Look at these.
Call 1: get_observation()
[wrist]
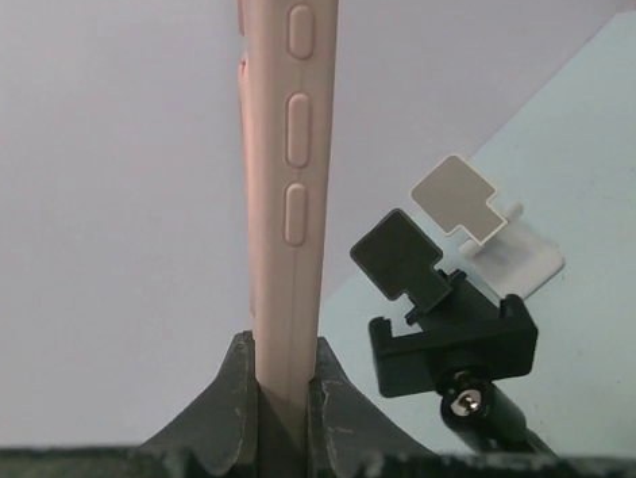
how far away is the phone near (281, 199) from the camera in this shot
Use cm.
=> about 8.8 cm
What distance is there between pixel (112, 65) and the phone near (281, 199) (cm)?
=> about 61.0 cm
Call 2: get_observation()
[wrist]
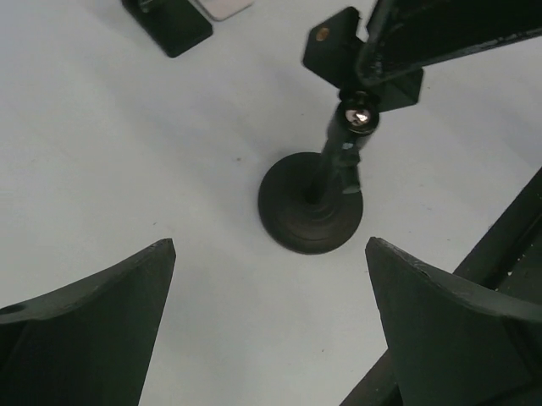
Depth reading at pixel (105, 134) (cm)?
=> about 37.0 cm
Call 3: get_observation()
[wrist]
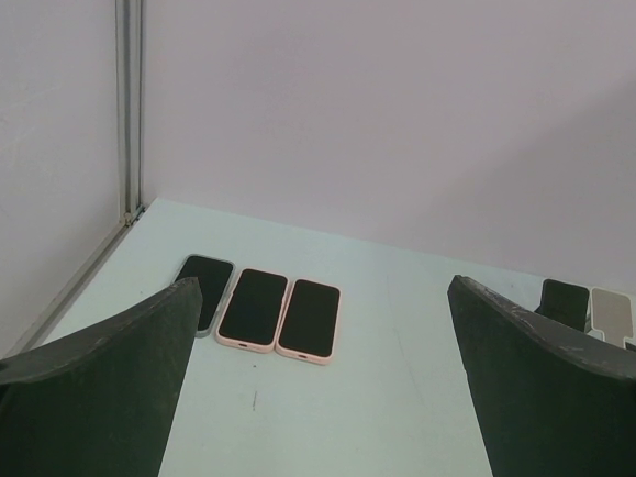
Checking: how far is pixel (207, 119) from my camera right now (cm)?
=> about 69.7 cm
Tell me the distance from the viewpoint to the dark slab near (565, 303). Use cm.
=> about 58.7 cm
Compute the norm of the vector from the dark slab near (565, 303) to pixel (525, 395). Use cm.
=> about 58.0 cm
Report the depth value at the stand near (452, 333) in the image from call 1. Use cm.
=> about 24.3 cm
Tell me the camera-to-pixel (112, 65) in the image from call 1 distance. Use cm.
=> about 61.5 cm
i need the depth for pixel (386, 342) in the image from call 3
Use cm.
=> about 60.0 cm
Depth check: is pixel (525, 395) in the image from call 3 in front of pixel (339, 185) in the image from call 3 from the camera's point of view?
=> yes
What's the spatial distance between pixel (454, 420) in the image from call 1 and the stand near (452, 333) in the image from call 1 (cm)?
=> about 3.8 cm
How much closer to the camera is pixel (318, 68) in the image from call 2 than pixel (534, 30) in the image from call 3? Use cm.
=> 40.7 cm
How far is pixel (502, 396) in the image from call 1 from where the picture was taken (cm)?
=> about 23.2 cm
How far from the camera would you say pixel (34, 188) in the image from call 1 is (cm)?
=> about 63.4 cm
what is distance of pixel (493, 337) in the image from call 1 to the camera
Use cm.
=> about 24.0 cm
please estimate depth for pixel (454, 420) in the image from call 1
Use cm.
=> about 22.8 cm
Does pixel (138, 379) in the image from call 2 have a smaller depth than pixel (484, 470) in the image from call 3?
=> yes
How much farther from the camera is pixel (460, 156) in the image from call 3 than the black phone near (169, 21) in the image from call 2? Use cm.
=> 30.1 cm
